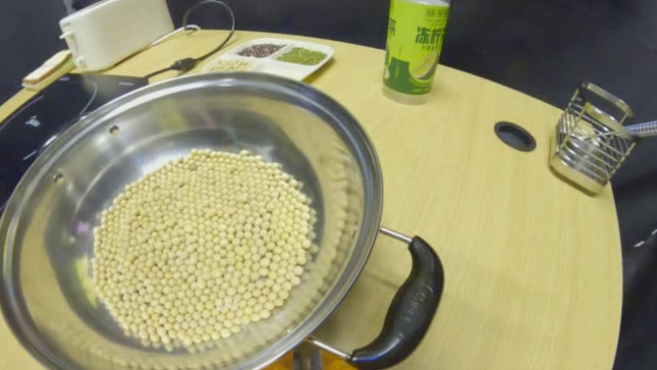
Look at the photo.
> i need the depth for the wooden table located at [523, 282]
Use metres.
0.218 metres
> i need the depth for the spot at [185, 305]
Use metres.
0.181 metres
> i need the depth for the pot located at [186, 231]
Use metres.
0.219 metres
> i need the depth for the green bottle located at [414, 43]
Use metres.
0.324 metres
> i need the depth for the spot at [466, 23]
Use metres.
0.488 metres
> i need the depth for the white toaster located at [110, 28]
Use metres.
0.442 metres
